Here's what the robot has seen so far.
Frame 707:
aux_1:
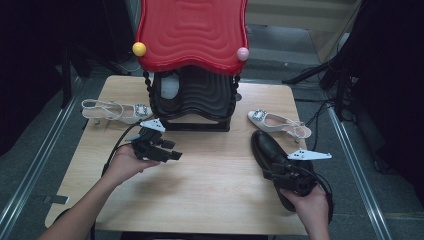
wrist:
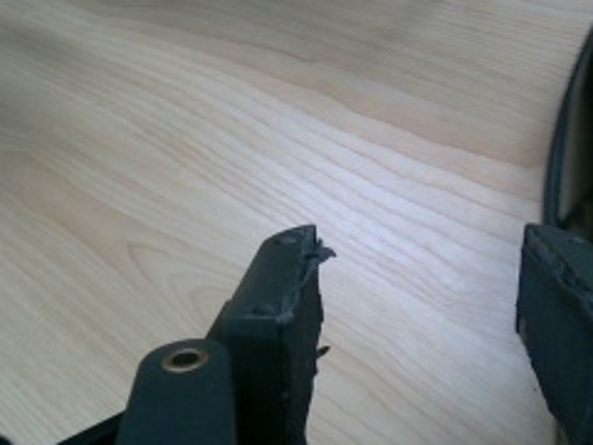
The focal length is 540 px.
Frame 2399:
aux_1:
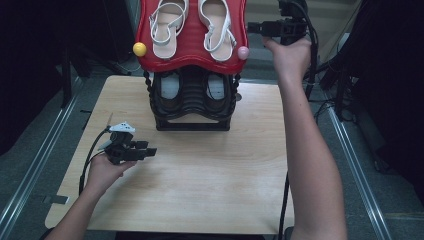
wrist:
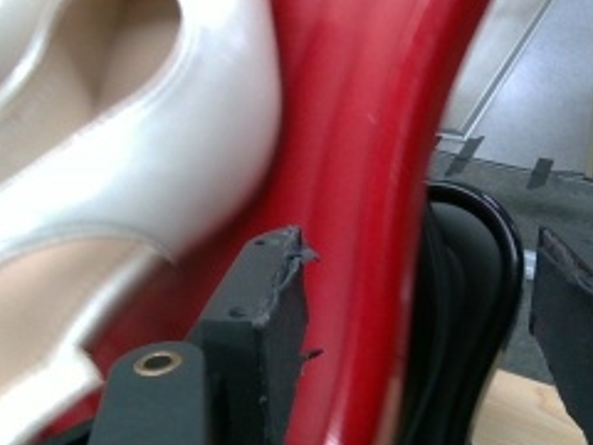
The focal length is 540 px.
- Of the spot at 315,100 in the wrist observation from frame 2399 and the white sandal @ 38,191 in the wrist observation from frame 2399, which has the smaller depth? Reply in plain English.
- Closer: the white sandal @ 38,191 in the wrist observation from frame 2399
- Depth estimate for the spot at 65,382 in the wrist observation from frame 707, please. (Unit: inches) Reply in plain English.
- Maybe 9.6 inches.
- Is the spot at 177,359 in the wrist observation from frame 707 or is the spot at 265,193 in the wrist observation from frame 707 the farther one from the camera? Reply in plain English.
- the spot at 265,193 in the wrist observation from frame 707
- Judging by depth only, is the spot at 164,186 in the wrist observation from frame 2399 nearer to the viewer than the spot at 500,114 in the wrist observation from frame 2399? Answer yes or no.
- yes
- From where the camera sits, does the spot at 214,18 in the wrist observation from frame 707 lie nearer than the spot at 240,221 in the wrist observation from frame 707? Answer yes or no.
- no
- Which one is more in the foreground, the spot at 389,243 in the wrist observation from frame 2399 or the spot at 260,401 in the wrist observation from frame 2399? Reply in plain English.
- Looks like the spot at 260,401 in the wrist observation from frame 2399.
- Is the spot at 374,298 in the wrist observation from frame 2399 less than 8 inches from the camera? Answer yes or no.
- yes
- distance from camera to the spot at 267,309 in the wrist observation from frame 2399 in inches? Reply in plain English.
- It's roughly 3.0 inches from the lens.
